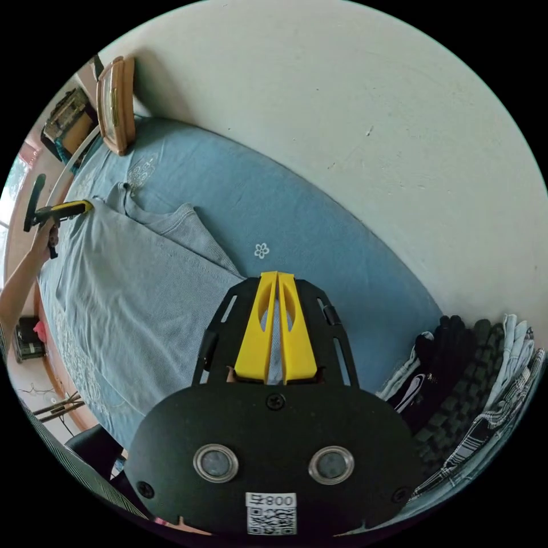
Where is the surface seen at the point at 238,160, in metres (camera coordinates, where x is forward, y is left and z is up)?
(0.373, 0.107, 0.337)

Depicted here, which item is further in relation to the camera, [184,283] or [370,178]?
[184,283]

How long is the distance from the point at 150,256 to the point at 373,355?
664 mm

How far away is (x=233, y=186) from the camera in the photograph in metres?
0.371

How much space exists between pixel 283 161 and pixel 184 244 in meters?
0.339

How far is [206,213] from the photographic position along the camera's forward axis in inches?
14.36

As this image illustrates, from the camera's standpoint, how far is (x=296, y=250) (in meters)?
0.371

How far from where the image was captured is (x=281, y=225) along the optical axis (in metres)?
0.371

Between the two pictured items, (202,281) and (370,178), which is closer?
(370,178)

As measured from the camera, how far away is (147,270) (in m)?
0.358

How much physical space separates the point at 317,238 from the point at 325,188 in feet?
0.470

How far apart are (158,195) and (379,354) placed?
780mm

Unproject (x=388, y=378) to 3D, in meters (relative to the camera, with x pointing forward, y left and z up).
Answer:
(0.371, -0.341, -0.298)

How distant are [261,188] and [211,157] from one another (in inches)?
7.92

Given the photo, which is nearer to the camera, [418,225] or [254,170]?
[418,225]

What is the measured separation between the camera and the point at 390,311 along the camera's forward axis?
379 mm

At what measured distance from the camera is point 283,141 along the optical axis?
0.310m

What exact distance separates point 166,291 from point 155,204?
257 millimetres

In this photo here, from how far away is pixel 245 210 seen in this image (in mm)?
370

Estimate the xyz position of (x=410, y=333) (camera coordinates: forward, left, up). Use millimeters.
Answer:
(379, -410, -160)

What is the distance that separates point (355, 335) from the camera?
0.374 meters
